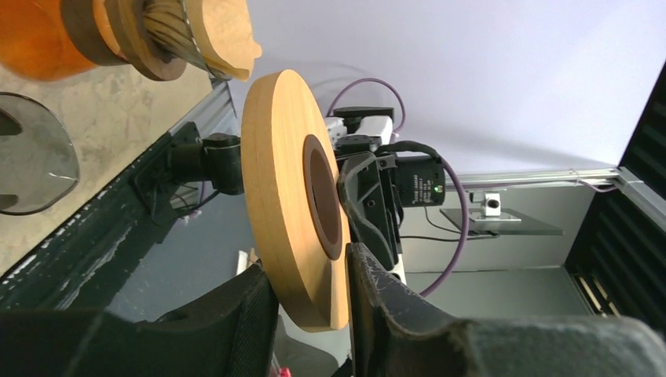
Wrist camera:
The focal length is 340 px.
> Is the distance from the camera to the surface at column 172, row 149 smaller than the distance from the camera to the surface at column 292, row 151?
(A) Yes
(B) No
B
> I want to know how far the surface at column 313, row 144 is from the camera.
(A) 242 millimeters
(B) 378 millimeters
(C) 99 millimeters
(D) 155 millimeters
D
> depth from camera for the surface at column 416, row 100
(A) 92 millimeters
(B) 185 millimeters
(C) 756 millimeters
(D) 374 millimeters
C
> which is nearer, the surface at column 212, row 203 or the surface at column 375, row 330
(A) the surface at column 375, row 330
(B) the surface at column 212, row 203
A
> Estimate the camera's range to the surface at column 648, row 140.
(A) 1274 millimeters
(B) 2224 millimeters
B
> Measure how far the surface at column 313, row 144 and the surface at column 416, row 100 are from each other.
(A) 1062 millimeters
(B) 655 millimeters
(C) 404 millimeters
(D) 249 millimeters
B
